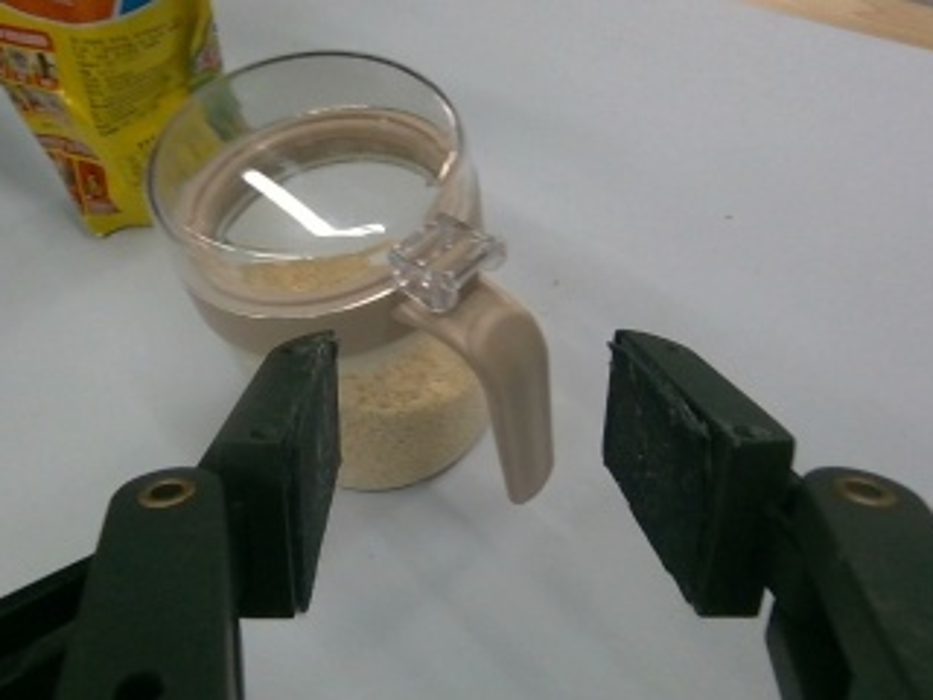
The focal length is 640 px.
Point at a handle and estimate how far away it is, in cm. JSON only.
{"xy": [459, 307], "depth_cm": 12.9}
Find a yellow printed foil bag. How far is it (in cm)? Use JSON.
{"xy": [97, 62], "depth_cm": 23.7}
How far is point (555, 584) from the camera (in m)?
0.182
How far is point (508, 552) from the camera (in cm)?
19.0
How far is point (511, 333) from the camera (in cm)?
12.9
